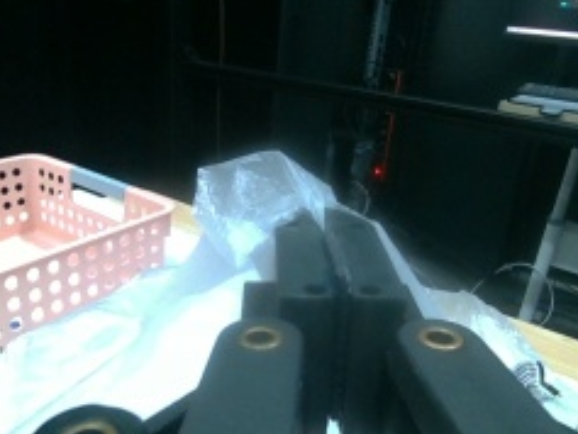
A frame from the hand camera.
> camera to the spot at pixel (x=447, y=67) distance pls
roughly 194 cm
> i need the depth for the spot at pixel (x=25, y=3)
roughly 119 cm
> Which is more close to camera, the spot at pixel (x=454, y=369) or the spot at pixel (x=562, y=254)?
the spot at pixel (x=454, y=369)
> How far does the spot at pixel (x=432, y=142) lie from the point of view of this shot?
roughly 190 cm
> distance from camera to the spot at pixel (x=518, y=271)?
roughly 169 cm
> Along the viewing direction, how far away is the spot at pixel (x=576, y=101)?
roughly 123 cm
